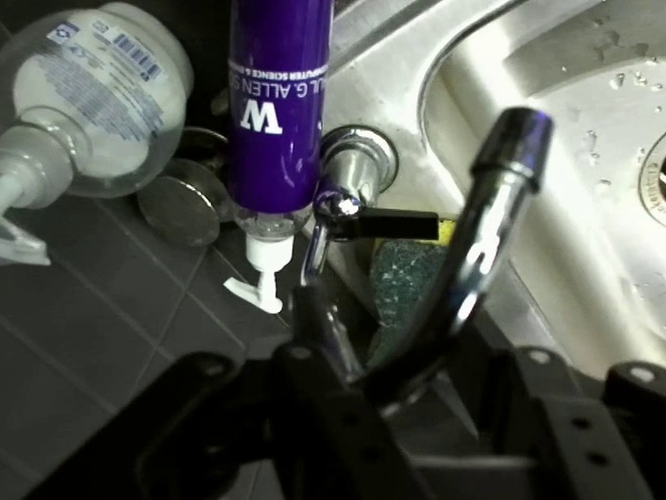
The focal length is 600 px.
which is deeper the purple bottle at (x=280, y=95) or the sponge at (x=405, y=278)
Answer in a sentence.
I'd go with the sponge.
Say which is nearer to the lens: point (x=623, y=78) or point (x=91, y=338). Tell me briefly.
Point (x=91, y=338).
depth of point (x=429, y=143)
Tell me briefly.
Around 33.4 centimeters.
